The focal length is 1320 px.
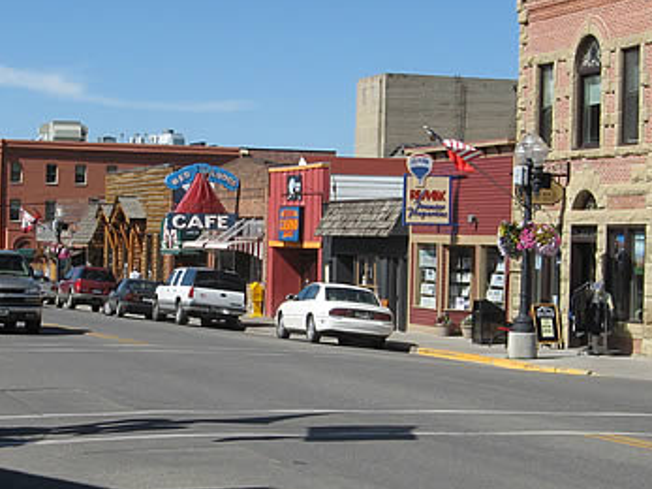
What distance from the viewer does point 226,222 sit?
187 feet

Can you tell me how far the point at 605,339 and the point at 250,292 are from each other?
74.6 feet

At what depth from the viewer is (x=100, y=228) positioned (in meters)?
78.1

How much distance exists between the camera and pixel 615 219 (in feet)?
102

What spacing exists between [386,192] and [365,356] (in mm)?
22470

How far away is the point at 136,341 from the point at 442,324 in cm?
1160

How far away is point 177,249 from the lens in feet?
198

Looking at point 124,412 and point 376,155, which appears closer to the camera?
point 124,412

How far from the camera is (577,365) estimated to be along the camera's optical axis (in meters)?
27.6

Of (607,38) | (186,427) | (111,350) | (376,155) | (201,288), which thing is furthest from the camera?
(376,155)

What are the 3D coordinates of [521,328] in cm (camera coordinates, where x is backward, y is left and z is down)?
(-2893, -420, 181)

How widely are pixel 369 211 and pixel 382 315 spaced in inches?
414

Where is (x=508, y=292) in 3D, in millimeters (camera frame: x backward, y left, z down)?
(-35577, -4820, 1275)

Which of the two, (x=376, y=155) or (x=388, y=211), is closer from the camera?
(x=388, y=211)

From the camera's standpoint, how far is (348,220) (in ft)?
147

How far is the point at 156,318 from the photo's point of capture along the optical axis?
45.0m

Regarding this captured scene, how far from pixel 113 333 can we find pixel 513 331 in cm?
965

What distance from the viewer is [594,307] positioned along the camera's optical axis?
30.4 m

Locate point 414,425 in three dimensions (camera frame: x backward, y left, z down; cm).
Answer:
(-1477, -98, 201)

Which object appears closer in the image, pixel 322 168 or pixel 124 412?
pixel 124 412

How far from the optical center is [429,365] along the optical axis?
25596 mm

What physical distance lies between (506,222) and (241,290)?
34.6 feet

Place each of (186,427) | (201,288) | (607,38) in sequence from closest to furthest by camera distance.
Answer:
(186,427) → (607,38) → (201,288)
